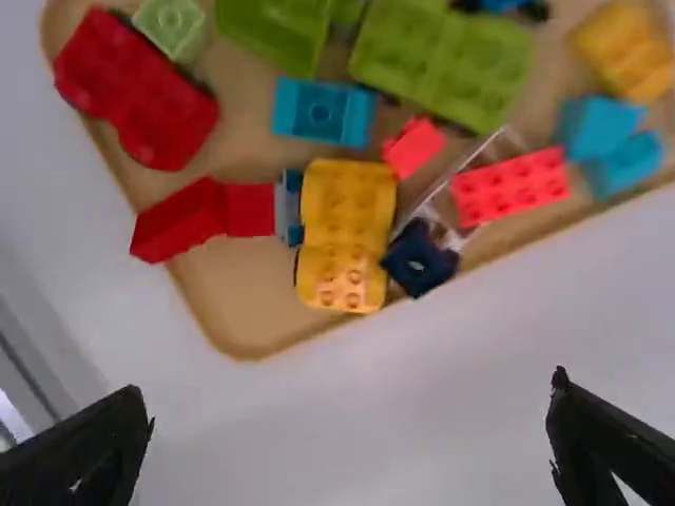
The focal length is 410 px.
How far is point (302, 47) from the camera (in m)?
0.229
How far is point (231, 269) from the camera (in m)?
0.289
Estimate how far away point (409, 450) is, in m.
0.317
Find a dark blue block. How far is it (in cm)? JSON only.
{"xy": [420, 260], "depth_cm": 23.5}
